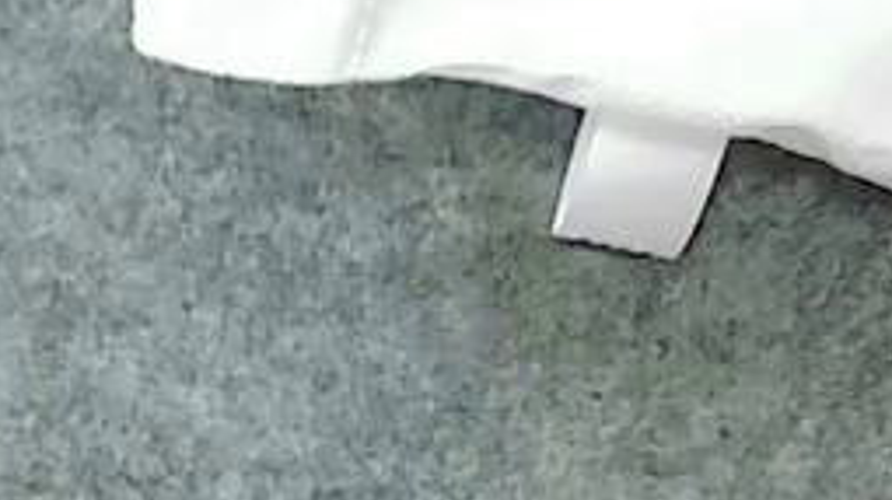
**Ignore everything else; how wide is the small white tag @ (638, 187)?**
1.5 cm.

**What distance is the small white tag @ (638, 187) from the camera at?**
17.0 cm.

